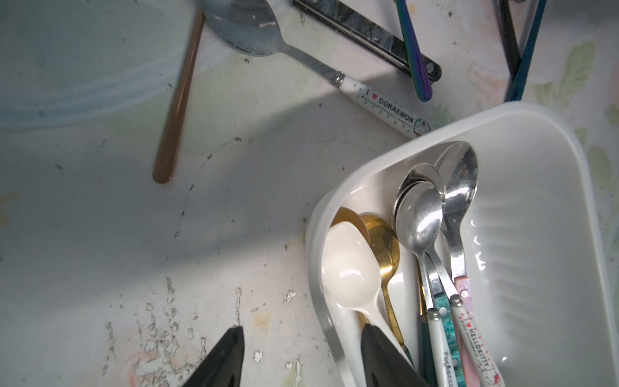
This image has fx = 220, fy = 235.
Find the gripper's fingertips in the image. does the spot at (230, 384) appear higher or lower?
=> Lower.
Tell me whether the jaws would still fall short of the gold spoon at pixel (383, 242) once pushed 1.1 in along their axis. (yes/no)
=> Yes.
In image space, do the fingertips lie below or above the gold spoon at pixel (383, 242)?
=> Below.
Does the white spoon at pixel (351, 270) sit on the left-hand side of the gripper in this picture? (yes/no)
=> No.
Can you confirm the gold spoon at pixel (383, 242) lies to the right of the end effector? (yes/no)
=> Yes.
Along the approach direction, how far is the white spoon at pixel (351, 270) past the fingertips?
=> 1.7 in.
